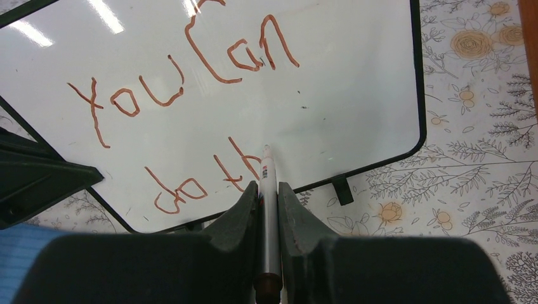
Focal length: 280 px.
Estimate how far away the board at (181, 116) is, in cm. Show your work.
True size ~ 32.1 cm
Endpoints: (16, 116), (423, 116)
Size in the image = 423 - 16 = 407 px
Depth = focal length * true size / size in the image = 280 * 32.1 / 407 = 22.1 cm
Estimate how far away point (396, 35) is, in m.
0.189
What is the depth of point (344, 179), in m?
0.248
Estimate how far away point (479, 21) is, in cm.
30.6
